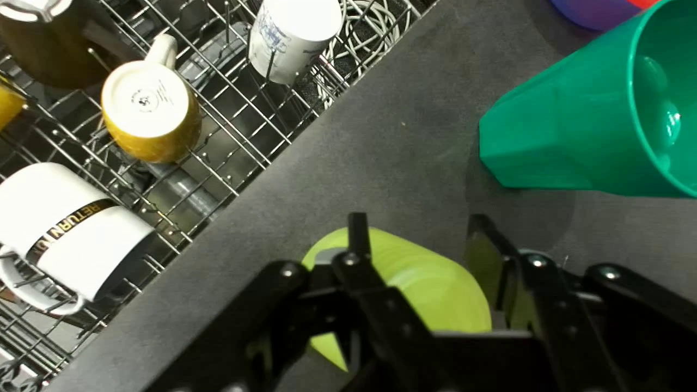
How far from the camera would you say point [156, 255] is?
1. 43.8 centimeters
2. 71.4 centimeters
1. 43.8 centimeters

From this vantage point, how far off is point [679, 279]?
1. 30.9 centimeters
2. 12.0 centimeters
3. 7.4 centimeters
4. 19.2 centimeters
1. 30.9 centimeters

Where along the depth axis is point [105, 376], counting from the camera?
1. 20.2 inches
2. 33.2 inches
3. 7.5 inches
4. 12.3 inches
3. 7.5 inches

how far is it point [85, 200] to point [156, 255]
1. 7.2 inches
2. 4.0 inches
2. 4.0 inches

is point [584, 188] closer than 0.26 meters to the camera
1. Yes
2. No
1. Yes

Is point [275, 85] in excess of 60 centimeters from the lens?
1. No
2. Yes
1. No

